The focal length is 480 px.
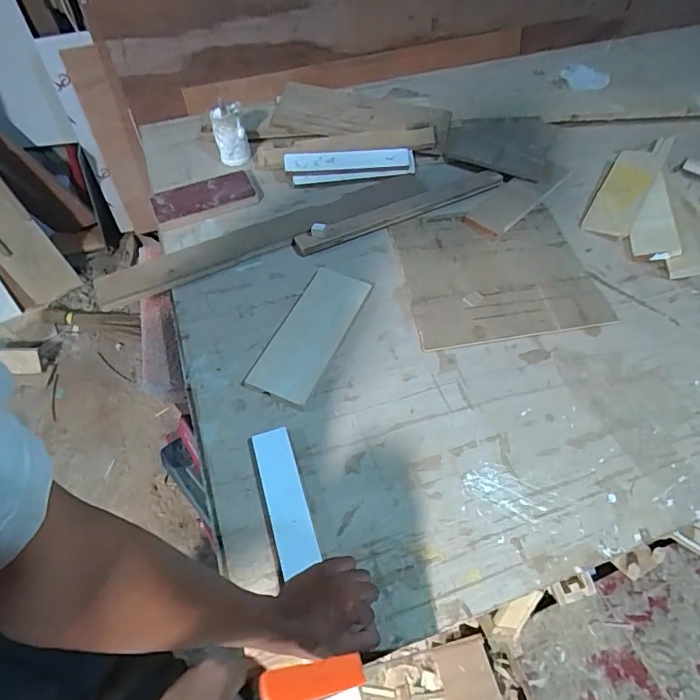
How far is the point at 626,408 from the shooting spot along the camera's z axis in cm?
69.2

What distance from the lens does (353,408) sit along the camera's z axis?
0.69 metres

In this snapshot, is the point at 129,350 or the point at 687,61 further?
the point at 129,350

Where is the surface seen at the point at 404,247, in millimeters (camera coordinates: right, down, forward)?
(96, -183, 860)

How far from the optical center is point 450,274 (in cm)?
81.1

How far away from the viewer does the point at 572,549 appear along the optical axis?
1.916 feet

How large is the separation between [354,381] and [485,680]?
0.77 metres

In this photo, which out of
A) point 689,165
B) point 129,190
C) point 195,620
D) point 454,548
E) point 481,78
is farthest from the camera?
point 129,190

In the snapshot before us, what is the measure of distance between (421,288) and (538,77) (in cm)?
75.5

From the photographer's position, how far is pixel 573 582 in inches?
41.62

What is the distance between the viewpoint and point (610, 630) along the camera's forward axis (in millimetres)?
1037

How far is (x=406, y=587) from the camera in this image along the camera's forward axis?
1.849 ft

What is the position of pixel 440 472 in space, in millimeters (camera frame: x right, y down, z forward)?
(118, 161, 636)

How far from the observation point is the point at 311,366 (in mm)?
716

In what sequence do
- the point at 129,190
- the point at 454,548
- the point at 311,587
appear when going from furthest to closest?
the point at 129,190 → the point at 454,548 → the point at 311,587

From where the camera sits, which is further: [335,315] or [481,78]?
[481,78]

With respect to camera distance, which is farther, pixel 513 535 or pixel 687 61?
pixel 687 61

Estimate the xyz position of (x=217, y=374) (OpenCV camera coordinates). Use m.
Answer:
(-0.201, 0.037, 0.722)

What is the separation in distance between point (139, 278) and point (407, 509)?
568 mm

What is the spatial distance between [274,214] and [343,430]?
45.2 centimetres

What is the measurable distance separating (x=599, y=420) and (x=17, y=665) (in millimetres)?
693

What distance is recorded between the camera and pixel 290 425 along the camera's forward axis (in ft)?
2.21

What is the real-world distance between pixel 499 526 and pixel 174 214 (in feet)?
2.46
